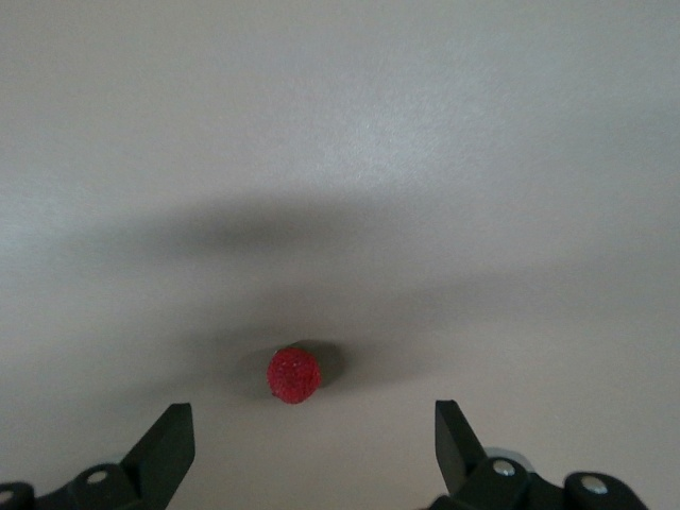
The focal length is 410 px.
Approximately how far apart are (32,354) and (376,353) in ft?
0.705

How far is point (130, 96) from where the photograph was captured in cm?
22.9

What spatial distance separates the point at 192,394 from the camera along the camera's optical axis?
262 millimetres

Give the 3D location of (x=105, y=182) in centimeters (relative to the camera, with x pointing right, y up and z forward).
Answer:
(-13.8, 4.3, 23.7)

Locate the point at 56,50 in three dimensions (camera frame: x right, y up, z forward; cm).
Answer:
(-15.7, 11.3, 22.3)

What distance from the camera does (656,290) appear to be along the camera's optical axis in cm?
25.9

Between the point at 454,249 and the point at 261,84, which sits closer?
the point at 261,84

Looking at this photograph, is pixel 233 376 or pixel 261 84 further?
pixel 233 376

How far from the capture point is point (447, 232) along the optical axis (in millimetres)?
248

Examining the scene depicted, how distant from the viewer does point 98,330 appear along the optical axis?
25.2 cm

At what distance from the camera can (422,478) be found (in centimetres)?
27.7

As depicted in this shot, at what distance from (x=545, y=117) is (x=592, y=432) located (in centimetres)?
21.0

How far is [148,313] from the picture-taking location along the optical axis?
0.251 meters

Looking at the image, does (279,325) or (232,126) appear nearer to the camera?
(232,126)

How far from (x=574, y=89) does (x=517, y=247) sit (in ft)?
0.314

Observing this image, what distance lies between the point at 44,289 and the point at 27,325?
0.086 ft

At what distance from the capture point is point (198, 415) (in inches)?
10.43
